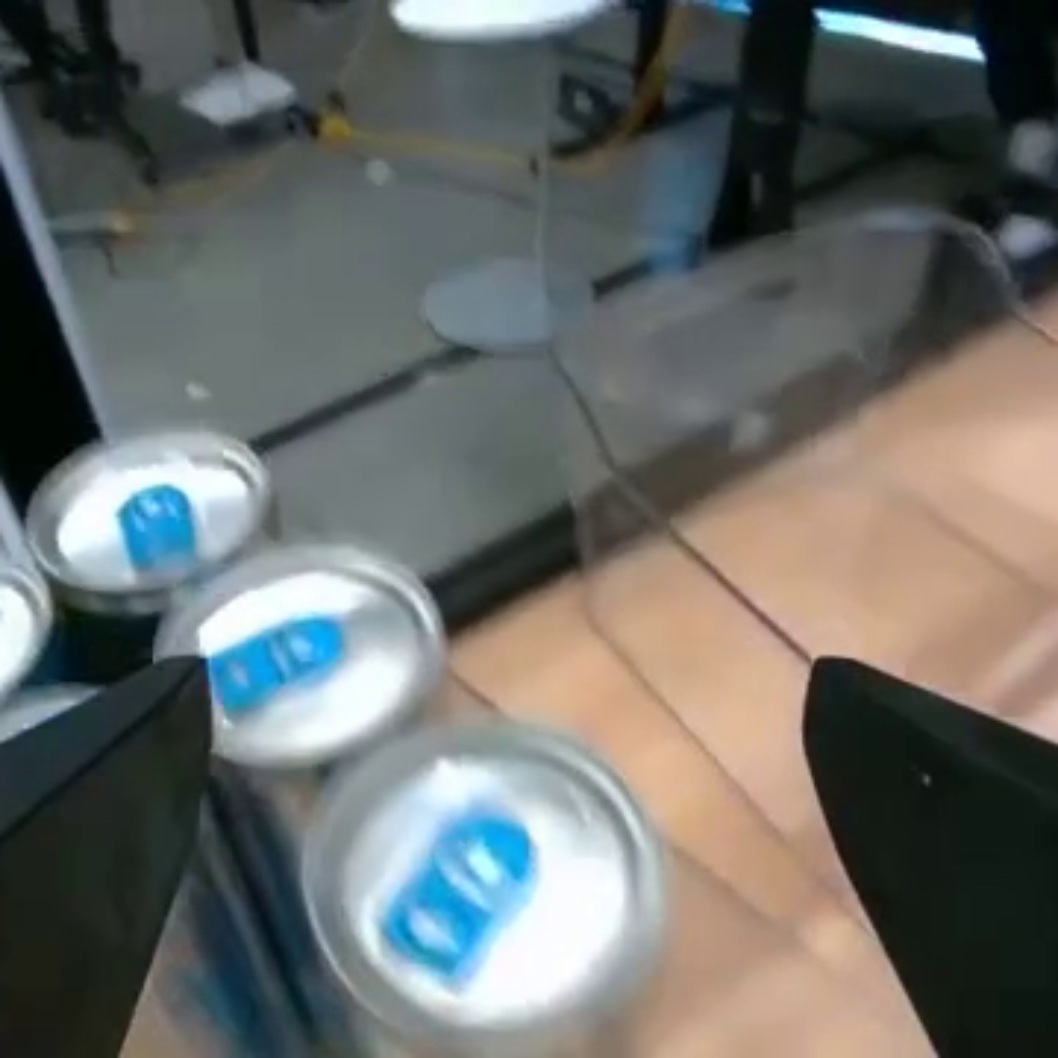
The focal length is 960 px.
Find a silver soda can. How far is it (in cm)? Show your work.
Location: (483, 850)
Edge pixels: (304, 889), (662, 889)
Size in pixels = 662 - 304 = 358 px
Actual size ≈ 5.2 cm
Distance from the camera = focal length · actual size / size in pixels = 960 · 5.2 / 358 = 13.9 cm
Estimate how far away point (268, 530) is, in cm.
20.1
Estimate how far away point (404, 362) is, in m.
2.007
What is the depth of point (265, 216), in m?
2.621
